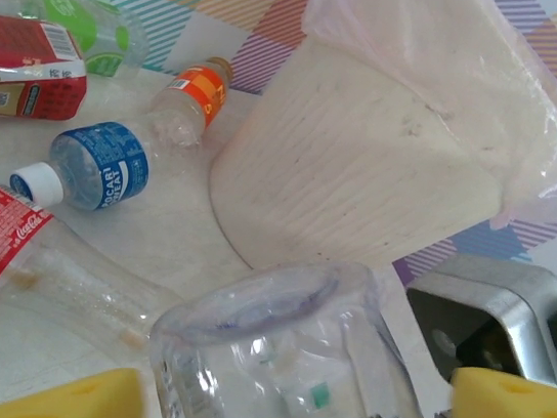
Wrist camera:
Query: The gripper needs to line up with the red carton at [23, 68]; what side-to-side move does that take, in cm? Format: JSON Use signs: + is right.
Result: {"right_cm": -19.8}
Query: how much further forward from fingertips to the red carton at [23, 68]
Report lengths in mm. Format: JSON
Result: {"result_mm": 247}
